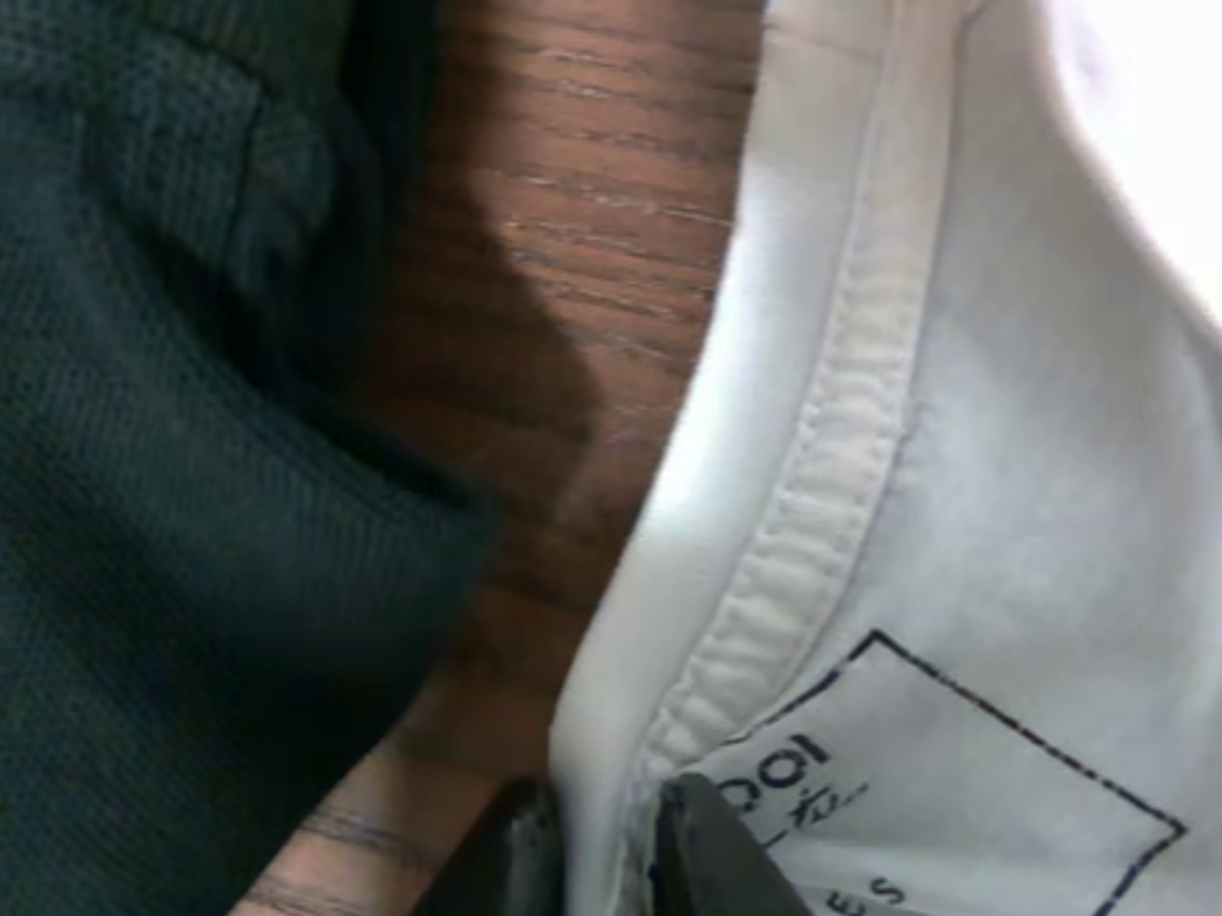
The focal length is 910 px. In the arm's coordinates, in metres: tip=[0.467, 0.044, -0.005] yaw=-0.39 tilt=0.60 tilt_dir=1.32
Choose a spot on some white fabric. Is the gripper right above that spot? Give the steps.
White fabric: pixel (1011, 658)
Spot straight below the gripper: (601, 822)
Error right in the image ≈ 0.043 m
Error up in the image ≈ 0.018 m
Image right, in the arm's axes = (cos(yaw), sin(yaw)) = (cos(-0.39), sin(-0.39)) = (0.925, -0.380)
Image up, in the arm's axes = (-sin(yaw), cos(yaw)) = (0.380, 0.925)
Move = error right · image right + error up · image up = 0.043 · (0.925, -0.380) + 0.018 · (0.380, 0.925) = (0.047, 0.000) m
New position = tip + move = (0.467, 0.044) + (0.047, 0.000) = (0.514, 0.044) m
Length of the move = √(0.047² + 0.000²) = 0.047 m
Lined up (within 0.02 m)? 0.047 ≥ 0.02, so no
